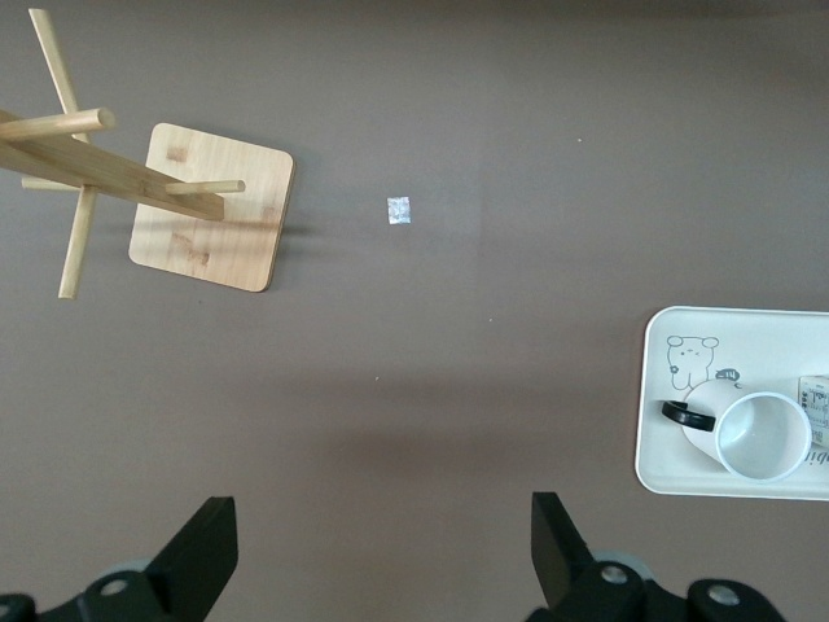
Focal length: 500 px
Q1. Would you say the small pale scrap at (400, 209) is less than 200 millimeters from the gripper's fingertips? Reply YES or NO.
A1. NO

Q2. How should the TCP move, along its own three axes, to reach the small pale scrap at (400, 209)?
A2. left: 11 millimeters, up: 147 millimeters, forward: 418 millimeters

